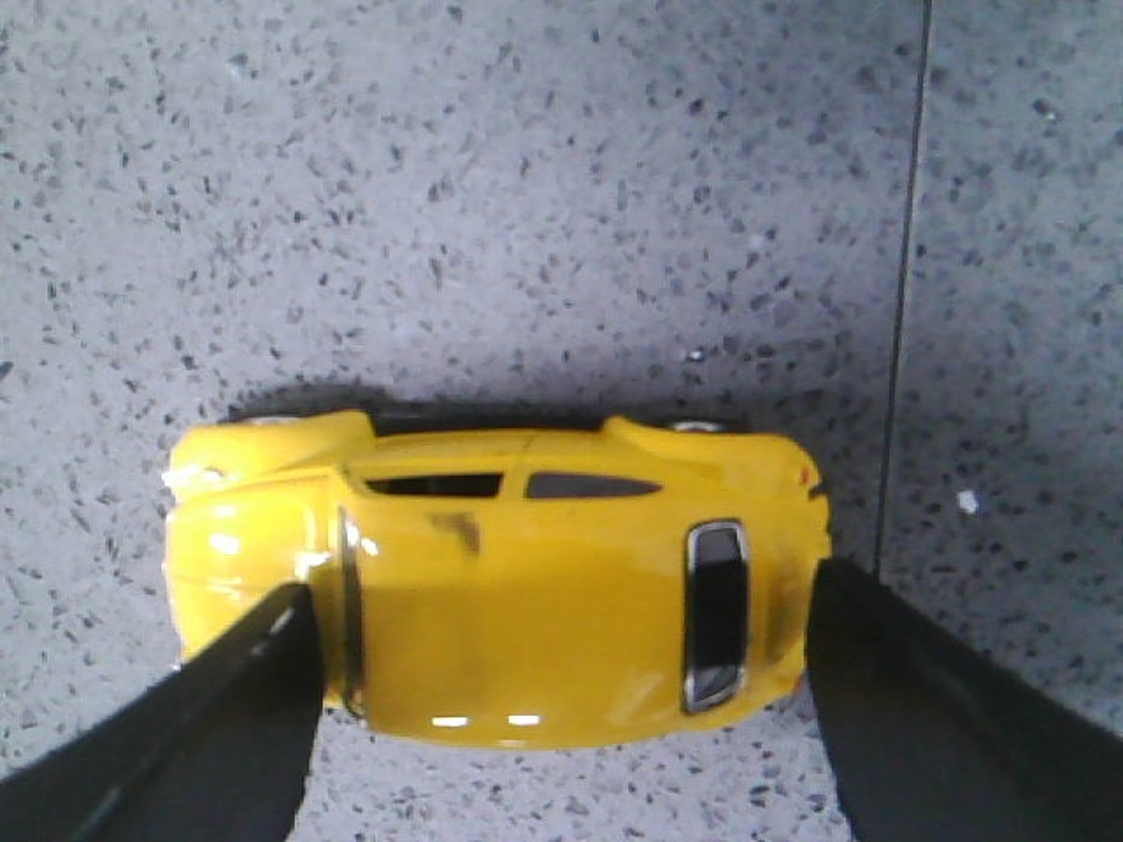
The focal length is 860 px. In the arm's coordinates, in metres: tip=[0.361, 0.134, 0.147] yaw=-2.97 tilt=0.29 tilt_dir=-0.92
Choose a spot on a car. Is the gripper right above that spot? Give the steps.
Car: pixel (523, 586)
Going straight down, the gripper lands at: (578, 637)
Error right in the image ~ -0.006 m
Error up in the image ~ 0.009 m
Image right, in the arm's axes = (cos(yaw), sin(yaw)) = (cos(-2.97), sin(-2.97)) = (-0.985, -0.171)
Image up, in the arm's axes = (-sin(yaw), cos(yaw)) = (0.171, -0.985)
Move = error right * image right + error up * image up = -0.006 * (-0.985, -0.171) + 0.009 * (0.171, -0.985) = (0.007, -0.008) m
Goal = tip + move = (0.361, 0.134) + (0.007, -0.008) = (0.368, 0.126) m
Distance to move = sqrt(0.007**2 + (-0.008)**2) = 0.011 m
Lined up (within 0.02 m)? 0.011 < 0.02, so yes
